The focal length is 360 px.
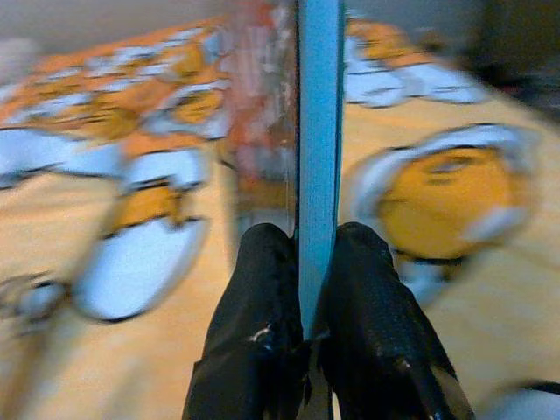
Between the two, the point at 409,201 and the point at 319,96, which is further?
the point at 409,201

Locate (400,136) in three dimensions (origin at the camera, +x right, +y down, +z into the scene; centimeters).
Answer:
(13.4, -8.1, 39.3)

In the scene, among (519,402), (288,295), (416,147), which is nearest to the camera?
(288,295)

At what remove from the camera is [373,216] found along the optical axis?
31.0 cm

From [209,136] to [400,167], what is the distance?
266mm

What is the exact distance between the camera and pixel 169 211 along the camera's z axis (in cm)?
37.9

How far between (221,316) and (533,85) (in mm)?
1196

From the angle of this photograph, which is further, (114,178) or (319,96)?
(114,178)

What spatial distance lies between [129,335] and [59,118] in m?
0.617

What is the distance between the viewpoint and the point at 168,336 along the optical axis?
0.892 feet

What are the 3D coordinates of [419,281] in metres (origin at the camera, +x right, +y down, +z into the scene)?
(0.103, 0.053, 0.259)

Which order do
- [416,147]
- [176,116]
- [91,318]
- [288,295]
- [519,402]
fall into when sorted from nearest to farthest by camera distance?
1. [288,295]
2. [519,402]
3. [91,318]
4. [416,147]
5. [176,116]

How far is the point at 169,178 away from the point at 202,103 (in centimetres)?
21.5

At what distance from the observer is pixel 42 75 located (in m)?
1.014

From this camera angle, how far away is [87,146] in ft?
1.632

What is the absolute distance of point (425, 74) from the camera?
507mm

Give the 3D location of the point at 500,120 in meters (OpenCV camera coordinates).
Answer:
(0.246, -0.099, 0.391)

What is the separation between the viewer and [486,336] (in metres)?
0.227

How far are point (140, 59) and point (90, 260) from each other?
0.774 m

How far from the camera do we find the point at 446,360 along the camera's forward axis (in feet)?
0.200

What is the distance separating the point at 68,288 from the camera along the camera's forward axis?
11.91 inches

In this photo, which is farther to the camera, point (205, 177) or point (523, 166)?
point (205, 177)

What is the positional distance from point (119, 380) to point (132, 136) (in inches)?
15.38
